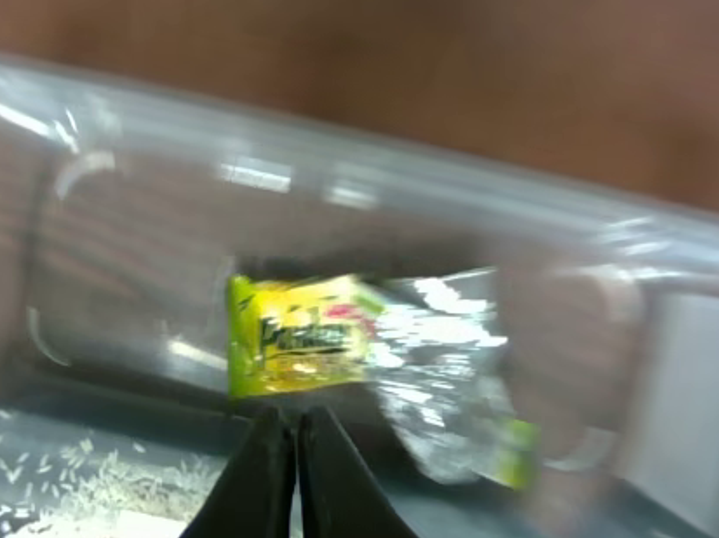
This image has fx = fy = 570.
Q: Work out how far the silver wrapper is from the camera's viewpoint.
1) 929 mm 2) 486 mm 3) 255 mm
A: 3
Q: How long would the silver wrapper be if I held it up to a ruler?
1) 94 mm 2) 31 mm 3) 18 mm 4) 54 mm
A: 1
